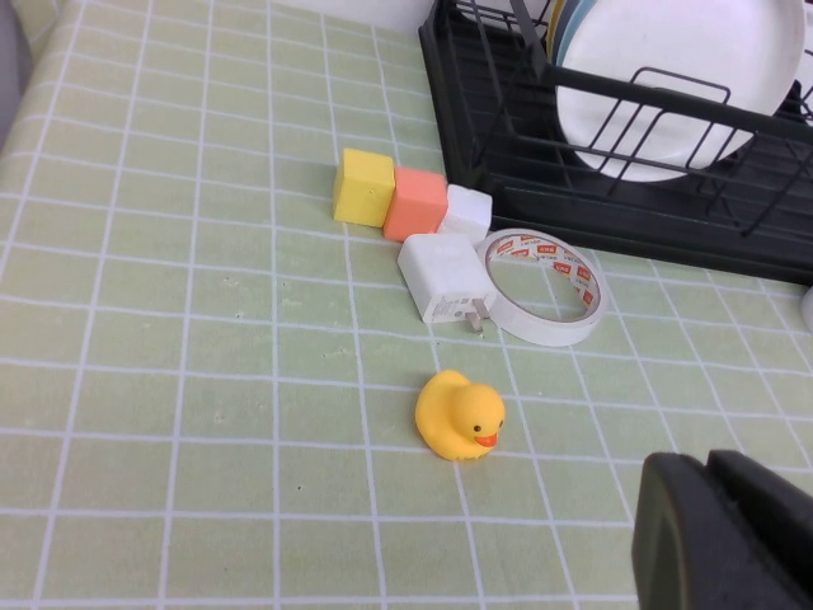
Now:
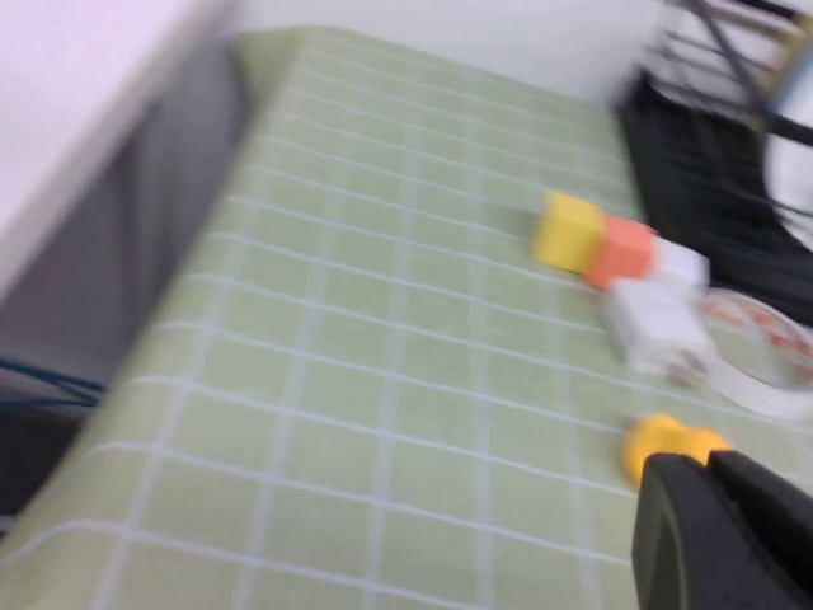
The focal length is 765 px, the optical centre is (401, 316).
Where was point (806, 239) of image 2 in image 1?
[590, 160]
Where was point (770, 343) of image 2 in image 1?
[554, 271]
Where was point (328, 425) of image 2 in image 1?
[115, 439]
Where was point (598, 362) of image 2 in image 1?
[395, 322]
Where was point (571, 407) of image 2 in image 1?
[366, 373]
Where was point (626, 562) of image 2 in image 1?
[415, 520]
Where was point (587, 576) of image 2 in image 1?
[377, 541]
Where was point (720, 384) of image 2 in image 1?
[509, 325]
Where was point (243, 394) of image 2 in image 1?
[20, 422]
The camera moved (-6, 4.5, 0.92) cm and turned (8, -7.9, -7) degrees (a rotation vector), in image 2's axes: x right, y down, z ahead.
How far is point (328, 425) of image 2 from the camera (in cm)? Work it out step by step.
In image 1: (115, 439)
Lens distortion: small
Corrected for the turn = (115, 439) rotated by (-8, 7.9, 7) degrees = (205, 514)
Parallax in x = 205 - 328 = -123 px
Pixels from centre = 205 - 401 = -196 px
Depth = (focal length * move right - pixels from centre * move ahead) / parallax = (765 * (-6) - (-196) * 0.92) / (-123) = (-4590 - (-180.32)) / (-123) = -4409.68 / (-123) = 35.9 cm
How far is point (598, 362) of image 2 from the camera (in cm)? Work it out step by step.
In image 1: (395, 322)
Lens distortion: small
Corrected for the turn = (395, 322) rotated by (-8, 7.9, 7) degrees = (494, 436)
Parallax in x = 494 - 598 = -104 px
Pixels from centre = 494 - 401 = 93 px
Depth = (focal length * move right - pixels from centre * move ahead) / parallax = (765 * (-6) - 93 * 0.92) / (-104) = (-4590 - 85.56) / (-104) = -4675.56 / (-104) = 45.0 cm
